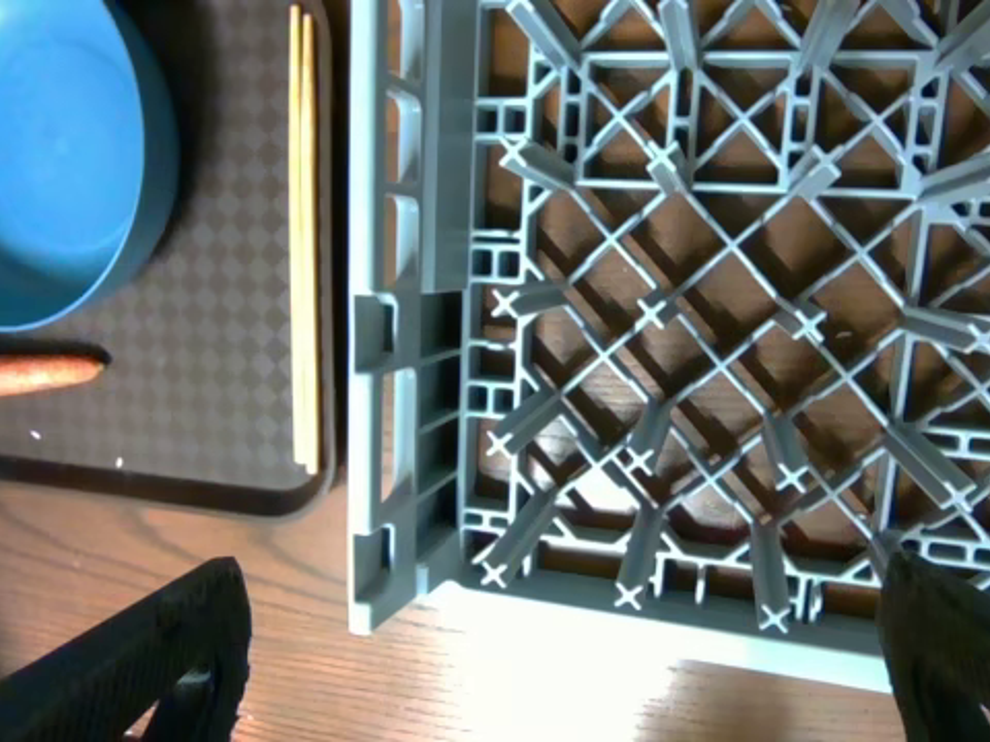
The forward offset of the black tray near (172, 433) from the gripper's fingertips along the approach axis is 272mm.
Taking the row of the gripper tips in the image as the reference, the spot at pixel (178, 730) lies below it.
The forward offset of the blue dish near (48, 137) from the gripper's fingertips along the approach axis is 325mm.
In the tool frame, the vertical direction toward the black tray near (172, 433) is down.
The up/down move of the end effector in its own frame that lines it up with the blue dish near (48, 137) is 34mm up.
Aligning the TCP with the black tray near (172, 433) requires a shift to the left.
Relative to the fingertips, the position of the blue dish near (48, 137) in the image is higher.
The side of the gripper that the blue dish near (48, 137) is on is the left.
